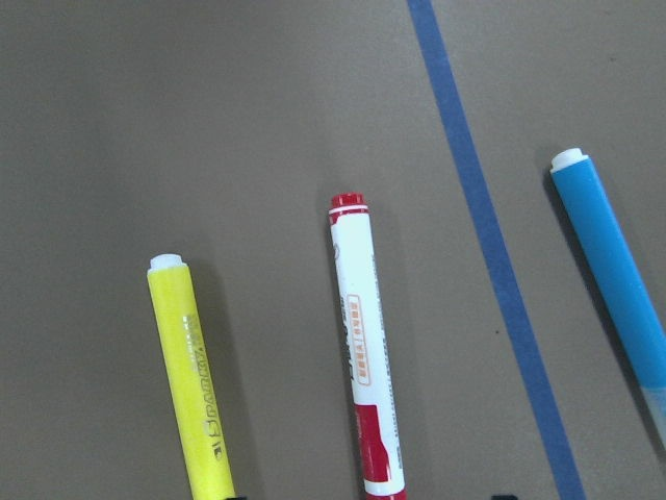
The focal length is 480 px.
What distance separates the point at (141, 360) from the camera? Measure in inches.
~7.6 inches
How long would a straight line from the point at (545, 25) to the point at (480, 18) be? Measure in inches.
~1.1 inches
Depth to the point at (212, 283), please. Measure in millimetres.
~196 millimetres
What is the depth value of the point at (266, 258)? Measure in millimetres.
~197 millimetres
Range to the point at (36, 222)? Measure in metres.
~0.197 metres
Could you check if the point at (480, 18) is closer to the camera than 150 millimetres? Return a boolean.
False
